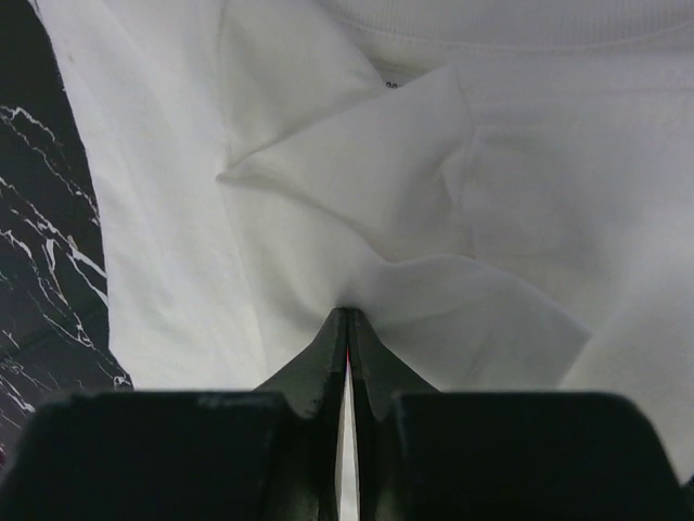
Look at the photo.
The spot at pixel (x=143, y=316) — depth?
20.4 cm
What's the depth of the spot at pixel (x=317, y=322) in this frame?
15.7 cm
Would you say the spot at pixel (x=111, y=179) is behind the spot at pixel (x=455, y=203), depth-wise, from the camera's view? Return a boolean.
true
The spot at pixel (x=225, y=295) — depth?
17.7 cm
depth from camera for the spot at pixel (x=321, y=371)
9.3 cm
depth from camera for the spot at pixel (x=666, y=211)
9.9 cm
